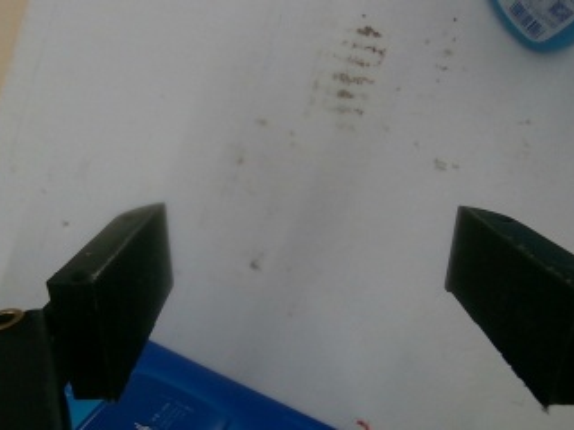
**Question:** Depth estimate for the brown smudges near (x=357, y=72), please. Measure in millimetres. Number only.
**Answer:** 270

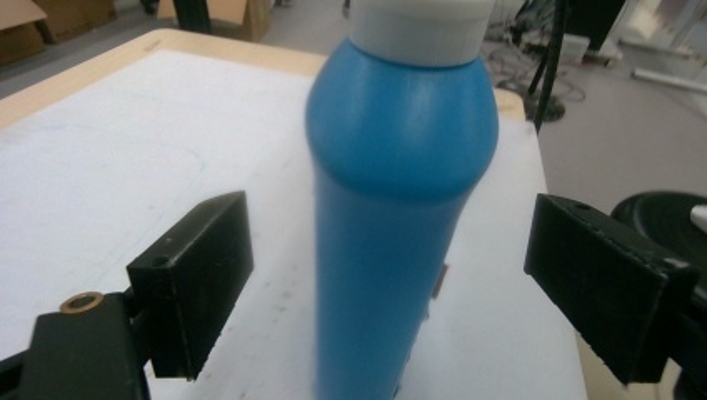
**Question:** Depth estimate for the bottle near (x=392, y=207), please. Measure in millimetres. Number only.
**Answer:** 87

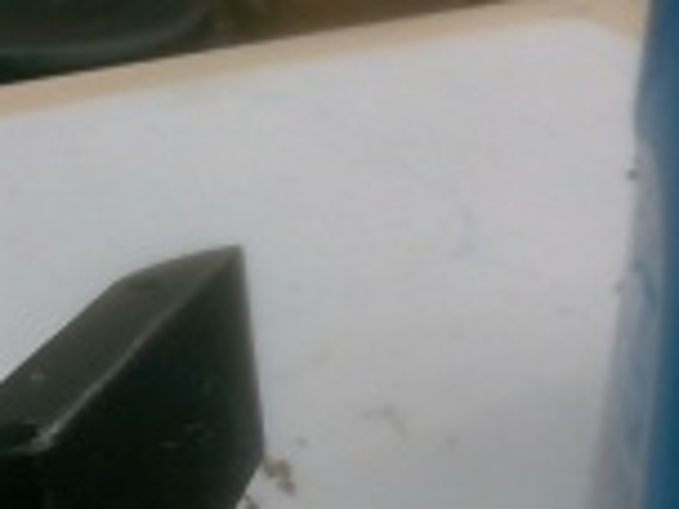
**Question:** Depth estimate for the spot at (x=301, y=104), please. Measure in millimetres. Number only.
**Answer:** 453

